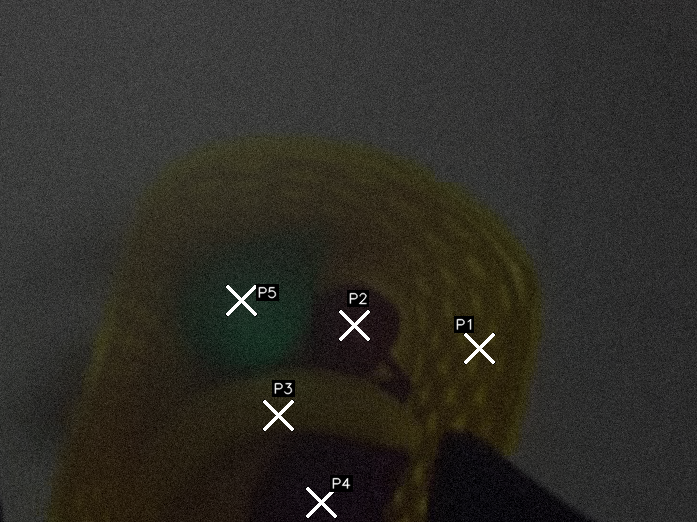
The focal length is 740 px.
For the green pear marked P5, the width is six centimetres.
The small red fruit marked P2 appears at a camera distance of thirty-four centimetres.
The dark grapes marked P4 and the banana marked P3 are five centimetres apart.
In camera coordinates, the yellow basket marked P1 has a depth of thirty-four centimetres.
